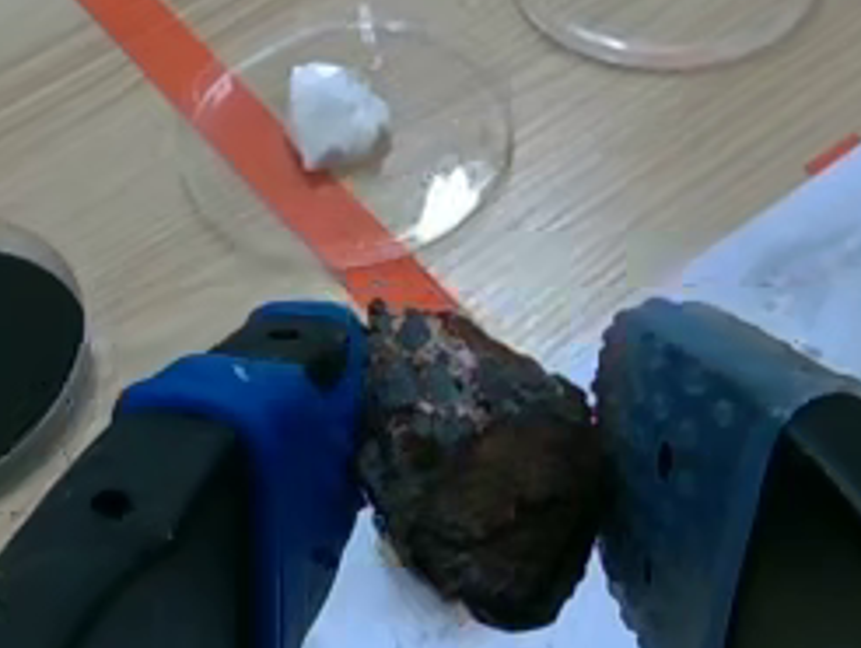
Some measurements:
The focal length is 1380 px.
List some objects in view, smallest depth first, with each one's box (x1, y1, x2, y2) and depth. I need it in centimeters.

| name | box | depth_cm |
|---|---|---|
| white rock | [287, 63, 388, 172] | 37.1 |
| clear petri dish | [178, 11, 514, 270] | 37.7 |

